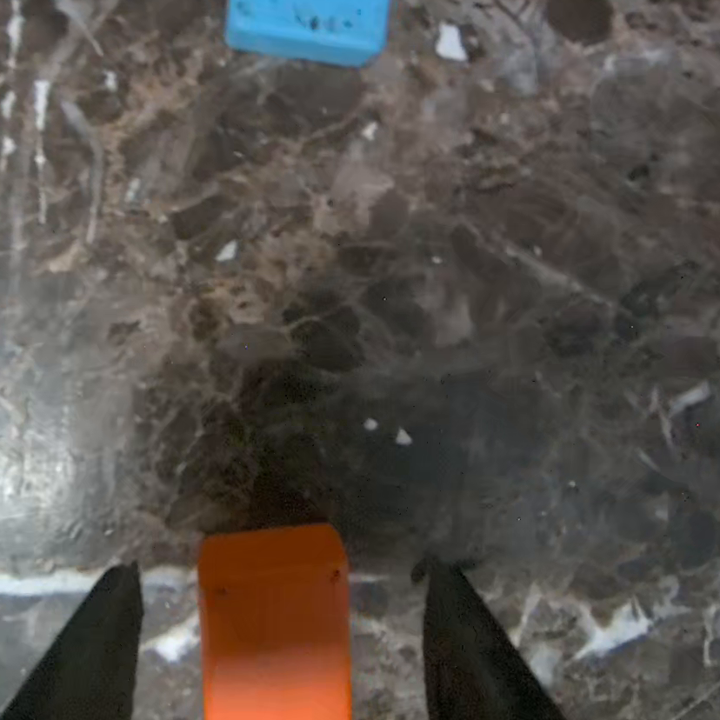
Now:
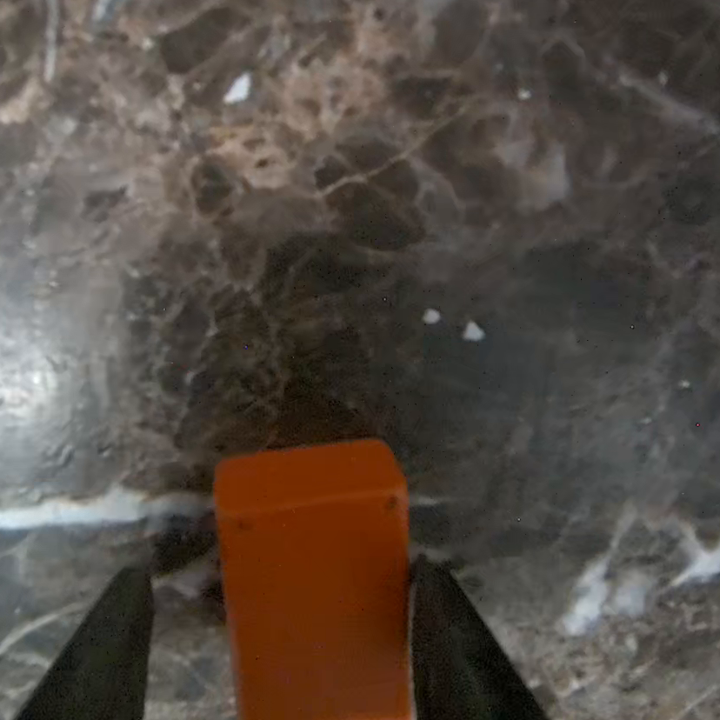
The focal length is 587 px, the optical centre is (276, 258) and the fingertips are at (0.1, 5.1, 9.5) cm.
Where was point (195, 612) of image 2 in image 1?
[173, 675]
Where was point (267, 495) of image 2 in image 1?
[239, 565]
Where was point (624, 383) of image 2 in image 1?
[524, 482]
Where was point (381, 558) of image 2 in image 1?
[327, 622]
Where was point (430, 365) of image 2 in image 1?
[369, 464]
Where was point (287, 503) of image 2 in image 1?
[254, 573]
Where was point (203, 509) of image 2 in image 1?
[185, 581]
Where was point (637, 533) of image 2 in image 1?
[542, 611]
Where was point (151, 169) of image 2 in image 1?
[160, 307]
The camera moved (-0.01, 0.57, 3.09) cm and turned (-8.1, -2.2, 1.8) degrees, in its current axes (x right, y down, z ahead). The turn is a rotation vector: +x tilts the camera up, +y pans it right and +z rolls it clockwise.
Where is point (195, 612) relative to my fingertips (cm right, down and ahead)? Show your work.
Same point in image 1: (173, 675)
Lens distortion: small, but non-square pixels can throw off triangulation
Estimated depth ~ 10.7 cm
Right of the camera ~ -1.5 cm
Down from the camera ~ 6.0 cm
From the fingertips = (right, down, depth) - fingertips = (-1.5, 6.0, 10.7) - (0.1, 5.1, 9.5) = (-1.6, 0.9, 1.2) cm
Between the fingers? maybe
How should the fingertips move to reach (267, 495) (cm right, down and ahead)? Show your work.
Same point in image 1: (239, 565)
Lens distortion: small, but non-square pixels can throw off triangulation
Estimated depth ~ 8.8 cm
Right of the camera ~ -0.1 cm
Down from the camera ~ 3.3 cm
From the fingertips = (right, down, depth) - fingertips = (-0.1, 3.3, 8.8) - (0.1, 5.1, 9.5) = (-0.2, -1.8, -0.7) cm
Between the fingers? no
